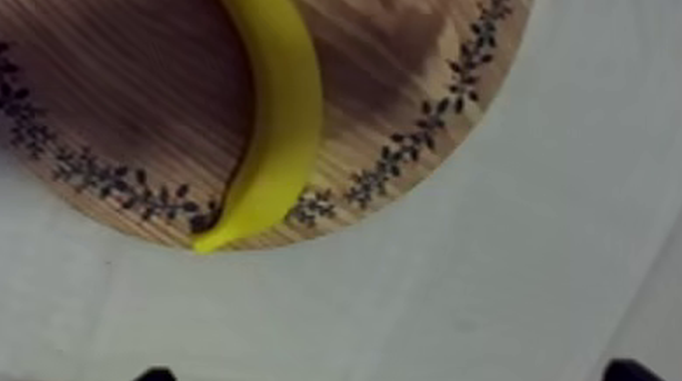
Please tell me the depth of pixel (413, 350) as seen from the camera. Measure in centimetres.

Approximately 42.3 centimetres.

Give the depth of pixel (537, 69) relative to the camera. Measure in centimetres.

Roughly 38.4 centimetres from the viewpoint.

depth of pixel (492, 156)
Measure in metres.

Its depth is about 0.394 metres.

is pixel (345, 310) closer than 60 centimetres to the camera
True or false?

True.

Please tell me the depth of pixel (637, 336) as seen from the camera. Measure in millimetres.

479 millimetres.

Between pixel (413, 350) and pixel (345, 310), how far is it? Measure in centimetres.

They're about 6.0 centimetres apart.

